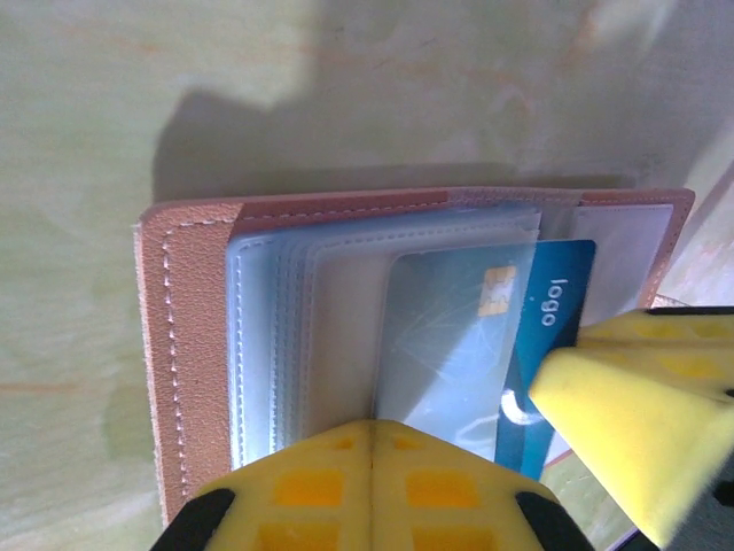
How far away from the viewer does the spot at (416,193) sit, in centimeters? approx. 8.8 cm
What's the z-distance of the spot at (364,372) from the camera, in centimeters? approx. 8.6 cm
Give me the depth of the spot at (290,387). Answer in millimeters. approx. 79 mm
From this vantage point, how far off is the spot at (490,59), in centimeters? approx. 8.8 cm
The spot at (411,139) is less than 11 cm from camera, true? yes
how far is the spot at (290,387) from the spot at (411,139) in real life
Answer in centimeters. approx. 5.1 cm
